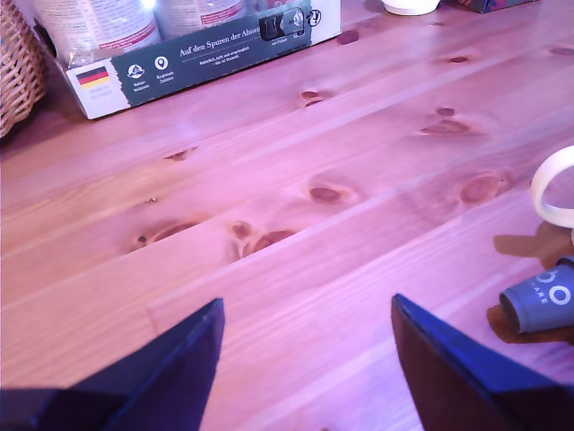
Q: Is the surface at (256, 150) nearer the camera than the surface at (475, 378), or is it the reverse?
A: surface at (475, 378)
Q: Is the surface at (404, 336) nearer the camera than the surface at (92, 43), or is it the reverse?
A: surface at (404, 336)
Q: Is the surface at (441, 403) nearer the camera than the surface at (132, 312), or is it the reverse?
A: surface at (441, 403)
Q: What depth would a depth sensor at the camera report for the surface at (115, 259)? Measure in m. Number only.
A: 0.276
